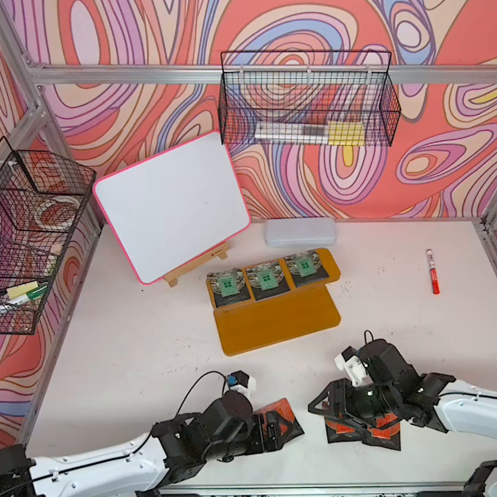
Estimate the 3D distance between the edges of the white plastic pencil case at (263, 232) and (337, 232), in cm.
21.1
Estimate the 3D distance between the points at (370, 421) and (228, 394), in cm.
28.7
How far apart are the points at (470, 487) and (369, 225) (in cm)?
70.9
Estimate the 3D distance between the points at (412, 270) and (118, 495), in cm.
86.4
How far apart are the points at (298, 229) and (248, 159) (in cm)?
25.0
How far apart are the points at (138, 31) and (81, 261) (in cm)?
63.6
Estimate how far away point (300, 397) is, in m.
0.892
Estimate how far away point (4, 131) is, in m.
0.854
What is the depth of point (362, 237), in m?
1.201
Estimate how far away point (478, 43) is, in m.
0.890
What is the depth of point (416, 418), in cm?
63.1
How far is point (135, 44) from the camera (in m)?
0.884
